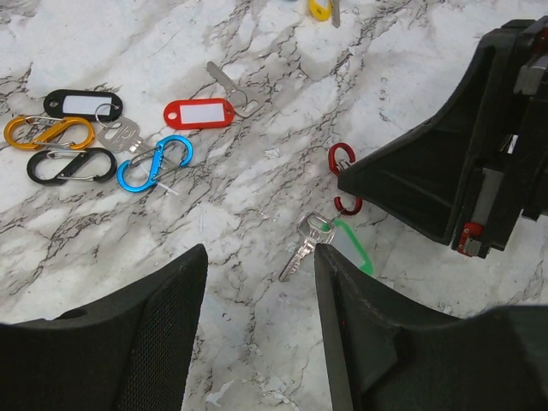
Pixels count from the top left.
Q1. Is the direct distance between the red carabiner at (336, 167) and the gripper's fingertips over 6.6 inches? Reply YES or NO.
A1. NO.

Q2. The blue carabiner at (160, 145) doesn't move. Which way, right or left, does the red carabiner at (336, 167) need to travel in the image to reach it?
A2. left

